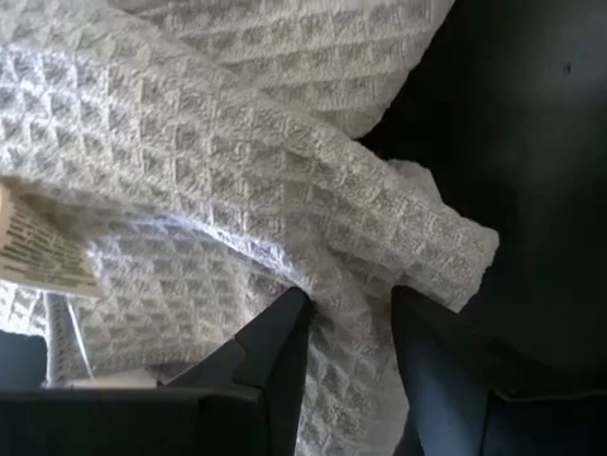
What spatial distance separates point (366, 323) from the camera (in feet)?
0.333

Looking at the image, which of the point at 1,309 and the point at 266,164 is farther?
the point at 1,309

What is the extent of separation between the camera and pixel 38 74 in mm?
84

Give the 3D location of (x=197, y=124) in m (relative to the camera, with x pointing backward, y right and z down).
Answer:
(-0.086, -0.022, -0.021)

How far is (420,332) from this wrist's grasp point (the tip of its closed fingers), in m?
0.029

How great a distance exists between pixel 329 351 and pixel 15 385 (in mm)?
202

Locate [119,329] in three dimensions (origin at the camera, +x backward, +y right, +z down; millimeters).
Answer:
(-124, -55, 31)

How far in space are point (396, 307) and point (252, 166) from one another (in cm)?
4.8

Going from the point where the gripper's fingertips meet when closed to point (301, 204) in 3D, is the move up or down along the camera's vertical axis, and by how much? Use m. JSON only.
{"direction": "up", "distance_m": 0.025}

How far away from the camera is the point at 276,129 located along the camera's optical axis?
0.289 ft

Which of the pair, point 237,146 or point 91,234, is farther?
point 91,234

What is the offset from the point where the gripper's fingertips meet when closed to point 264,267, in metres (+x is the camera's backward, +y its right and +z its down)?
(0.000, -0.023, -0.010)

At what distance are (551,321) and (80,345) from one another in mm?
147

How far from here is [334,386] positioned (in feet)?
0.355

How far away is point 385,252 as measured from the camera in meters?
0.099

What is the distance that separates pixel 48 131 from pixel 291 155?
0.174 feet

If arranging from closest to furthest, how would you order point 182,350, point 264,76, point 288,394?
point 288,394 < point 264,76 < point 182,350

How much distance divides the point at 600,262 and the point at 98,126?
13.9cm

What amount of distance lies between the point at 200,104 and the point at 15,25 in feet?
0.129

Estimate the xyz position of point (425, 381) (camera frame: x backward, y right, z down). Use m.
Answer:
(-0.080, 0.024, 0.031)

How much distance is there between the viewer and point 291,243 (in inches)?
3.66

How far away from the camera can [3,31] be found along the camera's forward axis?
8.3 cm

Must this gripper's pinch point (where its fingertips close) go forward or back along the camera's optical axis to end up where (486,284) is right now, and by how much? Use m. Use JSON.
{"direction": "forward", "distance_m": 0.023}

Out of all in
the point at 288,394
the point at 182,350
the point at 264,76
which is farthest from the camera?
the point at 182,350

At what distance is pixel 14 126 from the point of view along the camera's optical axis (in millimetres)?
90

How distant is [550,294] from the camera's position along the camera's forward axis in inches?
4.98

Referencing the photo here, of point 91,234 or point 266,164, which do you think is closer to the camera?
point 266,164
